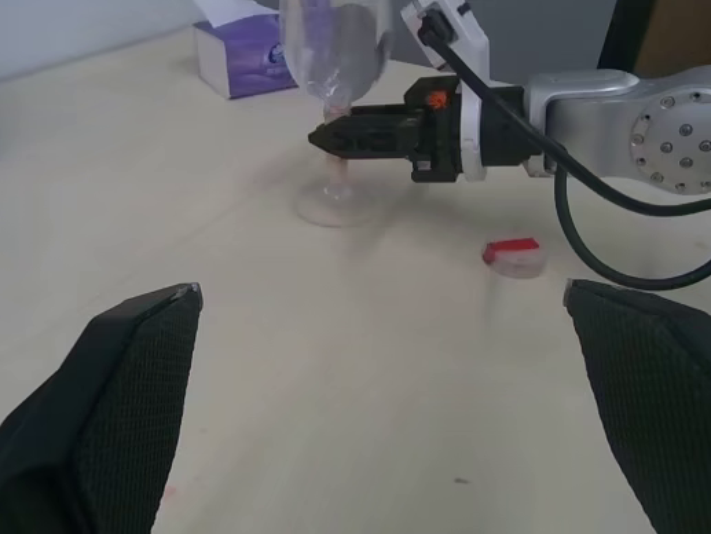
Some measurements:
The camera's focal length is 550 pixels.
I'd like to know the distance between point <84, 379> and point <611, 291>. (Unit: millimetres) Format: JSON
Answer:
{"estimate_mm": 84}
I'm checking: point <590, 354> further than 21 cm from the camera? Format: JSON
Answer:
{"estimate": false}
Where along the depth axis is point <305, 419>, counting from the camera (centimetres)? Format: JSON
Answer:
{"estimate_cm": 24.9}
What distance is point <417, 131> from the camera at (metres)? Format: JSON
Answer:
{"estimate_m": 0.321}
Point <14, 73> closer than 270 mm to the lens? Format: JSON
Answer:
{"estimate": false}
